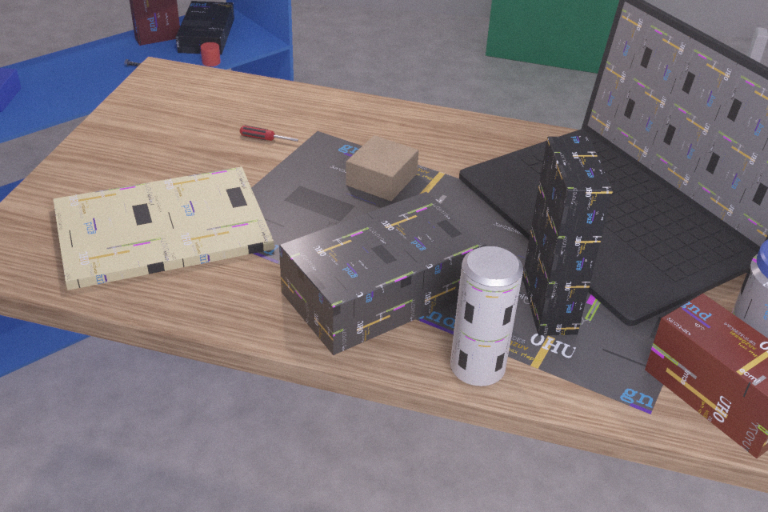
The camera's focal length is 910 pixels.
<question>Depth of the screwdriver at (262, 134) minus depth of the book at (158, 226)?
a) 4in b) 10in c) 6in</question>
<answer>c</answer>
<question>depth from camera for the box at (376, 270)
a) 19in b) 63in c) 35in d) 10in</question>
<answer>c</answer>
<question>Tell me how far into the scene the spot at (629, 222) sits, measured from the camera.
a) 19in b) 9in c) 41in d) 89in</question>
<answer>c</answer>
